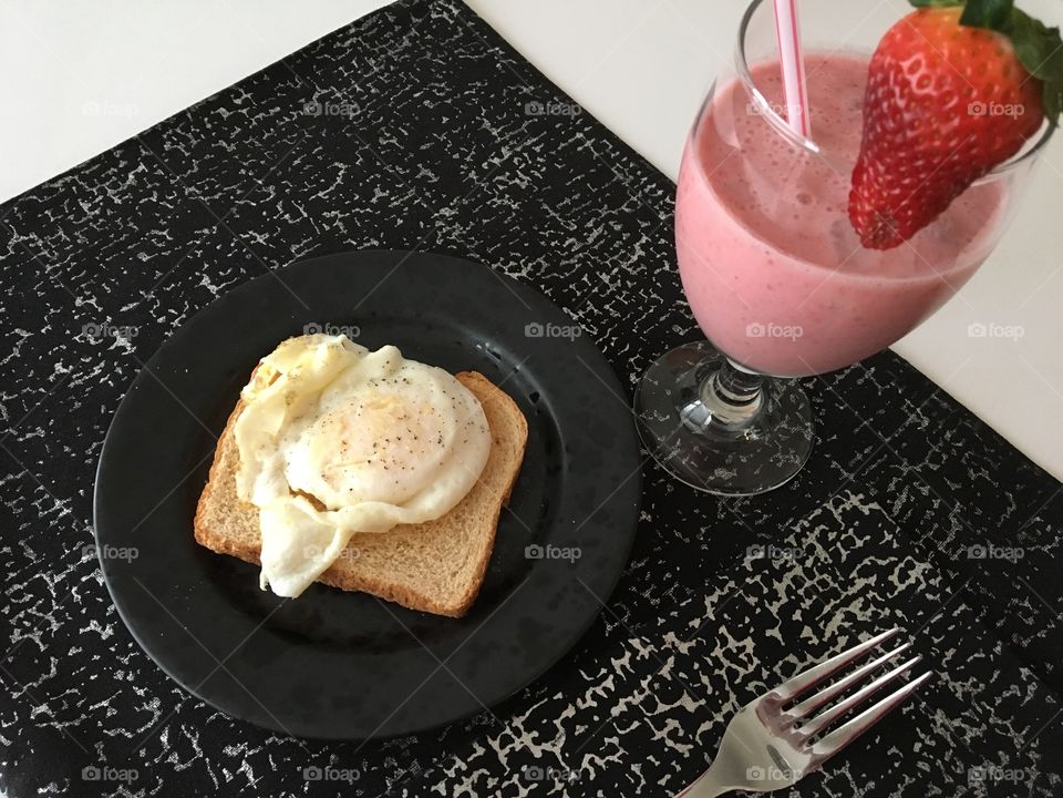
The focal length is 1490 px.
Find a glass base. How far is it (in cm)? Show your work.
Position in the image: (725, 428)
Edge pixels: (639, 388), (807, 459)
Span in the image = √((807 - 639)² + (459 - 388)²) = 182 px
Actual span ≈ 6.8 cm
Depth = focal length × actual span / span in the image = 1490 × 6.8 / 182 = 55.7 cm
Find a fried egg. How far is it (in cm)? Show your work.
Position in the image: (349, 450)
Edge pixels: (254, 503), (466, 388)
Span in the image = √((466 - 254)² + (503 - 388)²) = 241 px
Actual span ≈ 8.1 cm
Depth = focal length × actual span / span in the image = 1490 × 8.1 / 241 = 50.1 cm
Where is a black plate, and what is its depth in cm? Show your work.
Position in the image: (326, 624)
Edge pixels: (113, 589), (631, 420)
Span in the image = √((631 - 113)² + (589 - 420)²) = 545 px
Actual span ≈ 18.1 cm
Depth = focal length × actual span / span in the image = 1490 × 18.1 / 545 = 49.5 cm
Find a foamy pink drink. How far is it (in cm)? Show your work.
Position in the image: (804, 233)
Edge pixels: (695, 124), (906, 333)
Span in the image = √((906 - 695)² + (333 - 124)²) = 297 px
Actual span ≈ 9.1 cm
Depth = focal length × actual span / span in the image = 1490 × 9.1 / 297 = 45.7 cm
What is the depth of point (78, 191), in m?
0.58
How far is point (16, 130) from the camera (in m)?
0.62
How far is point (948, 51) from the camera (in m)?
0.40
